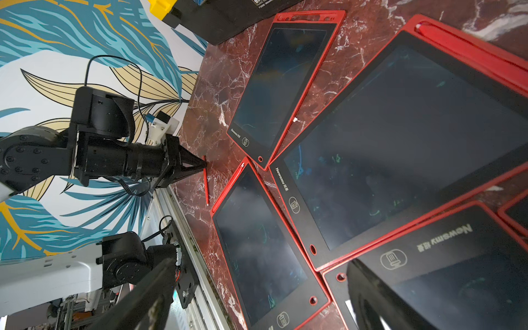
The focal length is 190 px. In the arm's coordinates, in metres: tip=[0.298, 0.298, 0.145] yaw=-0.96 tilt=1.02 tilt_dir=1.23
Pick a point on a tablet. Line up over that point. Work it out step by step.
Tablet: at (418, 136)
Going straight down, the gripper lands at: (350, 247)
Error right in the image ≈ 0.070 m
Error up in the image ≈ 0.089 m
Image right, in the arm's axes = (cos(yaw), sin(yaw)) = (cos(-0.96), sin(-0.96)) = (0.574, -0.819)
Image up, in the arm's axes = (-sin(yaw), cos(yaw)) = (0.819, 0.574)
Move = error right × image right + error up × image up = 0.070 × (0.574, -0.819) + 0.089 × (0.819, 0.574) = (0.113, -0.006) m
New position = tip + move = (0.298, 0.298) + (0.113, -0.006) = (0.411, 0.292) m
Distance to move = √(0.113² + (-0.006)²) = 0.113 m
Lined up before moving (within 0.02 m)? 0.113 ≥ 0.02, so no
